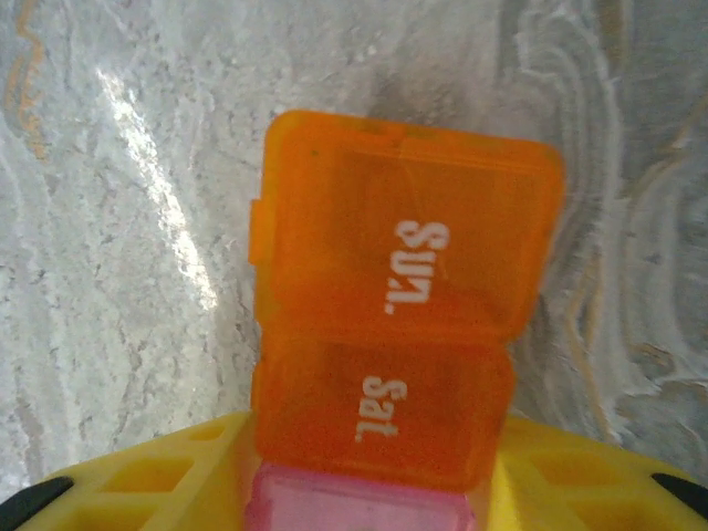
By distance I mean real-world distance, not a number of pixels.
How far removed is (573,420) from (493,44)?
0.078 m

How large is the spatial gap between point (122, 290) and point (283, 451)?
0.050m

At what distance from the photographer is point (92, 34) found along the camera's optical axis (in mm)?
77

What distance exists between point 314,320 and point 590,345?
60mm

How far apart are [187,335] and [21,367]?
0.042 m

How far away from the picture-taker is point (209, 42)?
77mm

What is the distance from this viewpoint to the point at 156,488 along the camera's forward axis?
0.072m

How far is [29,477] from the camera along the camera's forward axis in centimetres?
10.7

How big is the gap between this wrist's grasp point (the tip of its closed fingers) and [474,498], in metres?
0.028

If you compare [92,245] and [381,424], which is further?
[92,245]

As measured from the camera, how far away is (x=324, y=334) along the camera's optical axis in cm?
6.4

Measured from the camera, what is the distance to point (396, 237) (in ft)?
0.198

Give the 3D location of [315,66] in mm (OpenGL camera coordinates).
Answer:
(-7, 35, -77)

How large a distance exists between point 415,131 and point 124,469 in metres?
0.069

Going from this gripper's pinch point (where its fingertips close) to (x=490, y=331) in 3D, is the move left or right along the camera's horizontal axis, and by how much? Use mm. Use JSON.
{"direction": "right", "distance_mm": 18}

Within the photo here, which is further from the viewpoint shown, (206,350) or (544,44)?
(206,350)

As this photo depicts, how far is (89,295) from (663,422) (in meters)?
0.126

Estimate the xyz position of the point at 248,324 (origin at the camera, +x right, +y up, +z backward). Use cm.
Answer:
(-2.3, -1.2, -9.2)

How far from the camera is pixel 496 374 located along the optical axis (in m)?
0.065

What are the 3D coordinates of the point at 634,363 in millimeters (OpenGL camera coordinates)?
(58, -20, -88)

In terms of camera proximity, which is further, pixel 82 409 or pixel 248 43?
pixel 82 409

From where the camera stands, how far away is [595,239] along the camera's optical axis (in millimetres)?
82

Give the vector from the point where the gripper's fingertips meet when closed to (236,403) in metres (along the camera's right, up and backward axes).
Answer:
(-0.028, 0.004, -0.004)

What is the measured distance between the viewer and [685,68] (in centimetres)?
7.3
